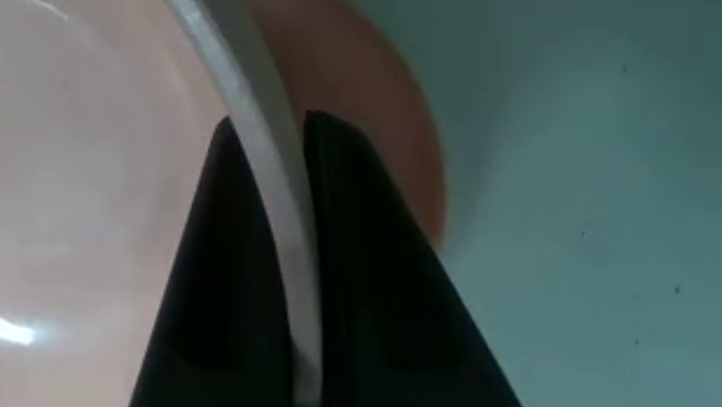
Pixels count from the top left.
1. The point at (153, 237) and the point at (113, 328): distance in meters? Answer in a sentence.
The direct distance between the point at (153, 237) and the point at (113, 328) works out to 0.024 m.
2. I'd like to know the distance between the point at (660, 284) and the point at (578, 330). In meters, please. Answer in a sentence.
Taking depth into account, the point at (660, 284) and the point at (578, 330) are 0.026 m apart.
3. The point at (578, 330) or the point at (113, 328): which one is nearer the camera? Answer in a sentence.
Of the point at (578, 330) and the point at (113, 328), nearest the camera position is the point at (113, 328).
4. Would you say the point at (33, 239) sits under 0.11 m away from the camera? Return a boolean.
False
5. is the point at (54, 389) nearer to camera compared to the point at (660, 284)
Return a boolean.
True
6. Tell me how far into the scene the point at (134, 78) sits, measured from the camera. In meters, please. Answer in a sentence.
From the lens, the point at (134, 78) is about 0.149 m away.
7. how far away is the point at (153, 237) from the camera in this shot
In meters, please. Answer in a sentence.
Along the camera's viewing axis, the point at (153, 237) is 0.161 m out.
